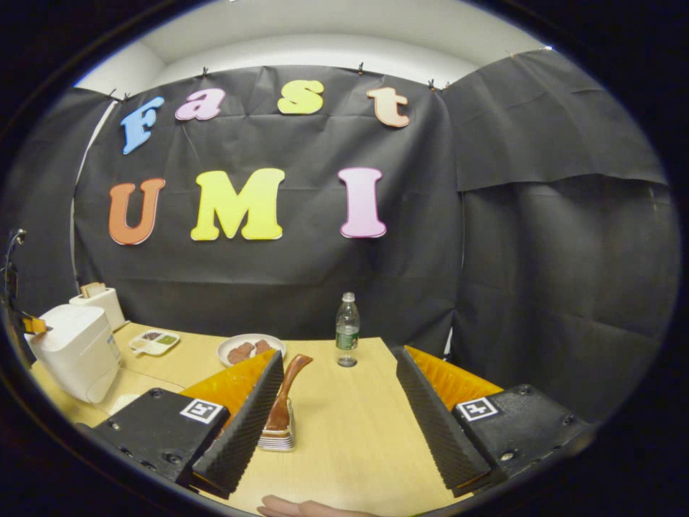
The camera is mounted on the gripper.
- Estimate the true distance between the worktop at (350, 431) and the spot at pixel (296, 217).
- About 0.739 m.
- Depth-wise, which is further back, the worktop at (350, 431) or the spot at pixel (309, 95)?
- The spot at pixel (309, 95).
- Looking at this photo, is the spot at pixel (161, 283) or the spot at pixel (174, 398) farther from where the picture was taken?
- The spot at pixel (161, 283).
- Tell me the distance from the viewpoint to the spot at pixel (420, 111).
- About 0.822 m.
